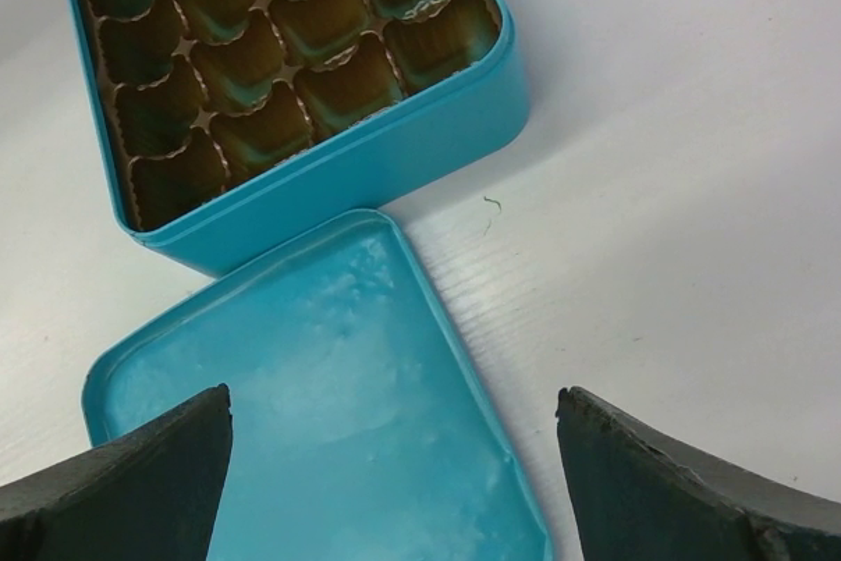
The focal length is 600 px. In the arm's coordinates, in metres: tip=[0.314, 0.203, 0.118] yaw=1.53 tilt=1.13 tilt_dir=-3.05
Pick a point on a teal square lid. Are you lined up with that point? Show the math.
Teal square lid: pixel (382, 546)
Spot straight below the gripper: (466, 427)
Gap right in the image ≈ -0.037 m
Gap up in the image ≈ -0.049 m
Image right, in the arm's axes = (cos(yaw), sin(yaw)) = (cos(1.53), sin(1.53)) = (0.041, 0.999)
Image up, in the arm's axes = (-sin(yaw), cos(yaw)) = (-0.999, 0.041)
Move = gap right * image right + gap up * image up = -0.037 * (0.041, 0.999) + (-0.049) * (-0.999, 0.041) = (0.047, -0.039) m
New position = tip + move = (0.314, 0.203) + (0.047, -0.039) = (0.361, 0.164) m
Distance to move = sqrt(0.047^2 + (-0.039)^2) = 0.061 m
Lined up (within 0.02 m)? 0.061 >= 0.02, so no
